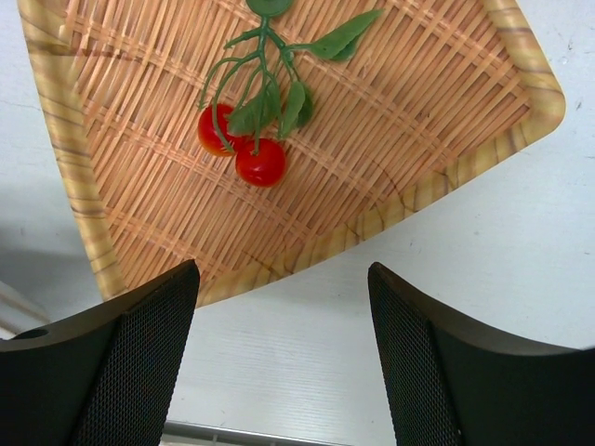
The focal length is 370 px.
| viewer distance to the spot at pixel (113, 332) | 8 centimeters |
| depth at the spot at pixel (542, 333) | 24 centimeters |
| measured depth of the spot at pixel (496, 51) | 14 centimeters |
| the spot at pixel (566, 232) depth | 21 centimeters |
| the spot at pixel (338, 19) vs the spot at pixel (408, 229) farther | The spot at pixel (408, 229) |
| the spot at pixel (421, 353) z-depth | 9 centimeters |
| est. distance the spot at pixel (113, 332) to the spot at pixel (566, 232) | 23 centimeters |
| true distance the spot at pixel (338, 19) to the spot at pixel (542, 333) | 24 centimeters |
